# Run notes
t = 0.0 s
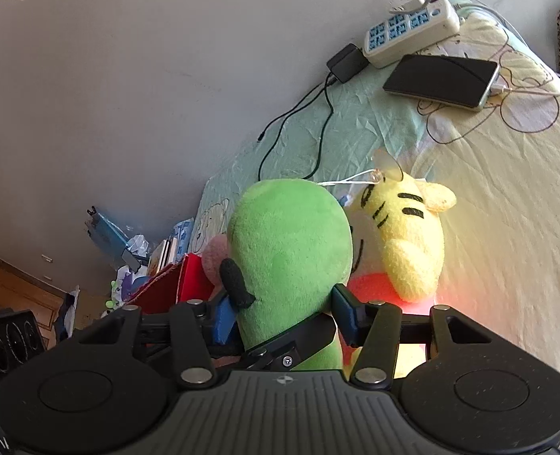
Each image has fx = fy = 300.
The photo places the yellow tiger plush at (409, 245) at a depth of 16.8cm.
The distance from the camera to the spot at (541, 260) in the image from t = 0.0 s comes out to 15.7cm.
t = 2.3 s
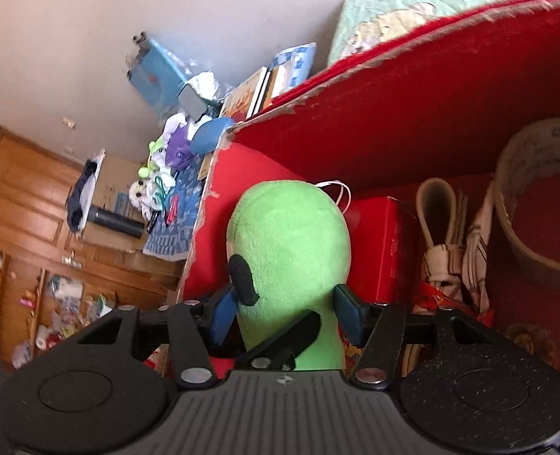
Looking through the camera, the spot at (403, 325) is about 7.9cm away.
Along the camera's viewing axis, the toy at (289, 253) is 14.0cm out.
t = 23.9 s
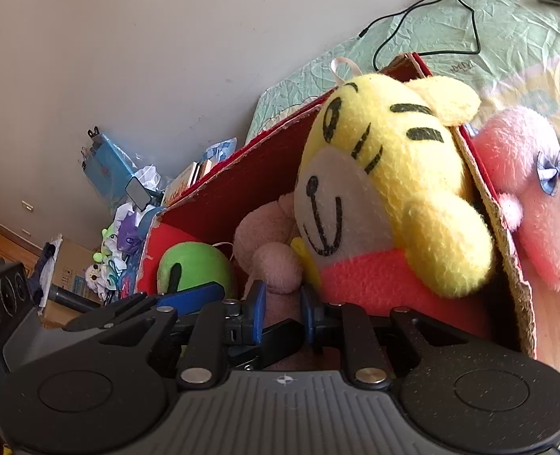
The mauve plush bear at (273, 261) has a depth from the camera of 16.7cm.
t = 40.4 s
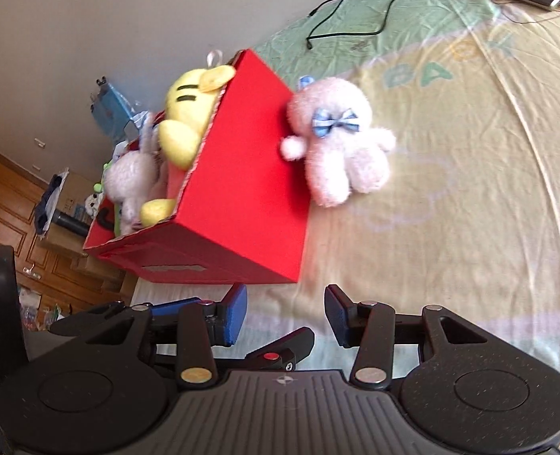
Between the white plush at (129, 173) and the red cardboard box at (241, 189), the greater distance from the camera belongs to the white plush.
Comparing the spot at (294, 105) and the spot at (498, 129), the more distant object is the spot at (294, 105).
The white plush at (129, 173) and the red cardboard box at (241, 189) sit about 16.1cm from each other.
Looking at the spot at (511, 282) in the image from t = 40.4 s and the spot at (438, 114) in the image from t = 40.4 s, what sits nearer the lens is the spot at (511, 282) in the image from t = 40.4 s.
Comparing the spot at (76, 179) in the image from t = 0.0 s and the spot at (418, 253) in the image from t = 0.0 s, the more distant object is the spot at (76, 179) in the image from t = 0.0 s.
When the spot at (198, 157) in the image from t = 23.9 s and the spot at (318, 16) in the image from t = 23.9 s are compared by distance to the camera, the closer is the spot at (318, 16) in the image from t = 23.9 s.
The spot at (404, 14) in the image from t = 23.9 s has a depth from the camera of 38.8cm.
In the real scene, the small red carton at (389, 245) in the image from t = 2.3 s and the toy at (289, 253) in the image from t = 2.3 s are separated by 8.1cm, point to point.
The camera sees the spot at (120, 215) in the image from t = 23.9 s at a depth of 79.1cm.
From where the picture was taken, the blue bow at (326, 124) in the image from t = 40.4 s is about 23.7cm away.
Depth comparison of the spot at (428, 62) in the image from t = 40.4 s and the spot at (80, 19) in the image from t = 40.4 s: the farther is the spot at (80, 19) in the image from t = 40.4 s.
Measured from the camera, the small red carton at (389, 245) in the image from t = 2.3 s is 18.6cm away.
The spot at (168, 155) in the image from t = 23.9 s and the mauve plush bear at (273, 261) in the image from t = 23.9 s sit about 76.5cm from each other.
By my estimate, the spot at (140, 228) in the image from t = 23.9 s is 62.4cm from the camera.
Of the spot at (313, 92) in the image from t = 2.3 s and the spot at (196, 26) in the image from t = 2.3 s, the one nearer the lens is the spot at (313, 92) in the image from t = 2.3 s.
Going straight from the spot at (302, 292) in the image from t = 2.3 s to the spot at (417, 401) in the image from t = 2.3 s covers 8.4cm.
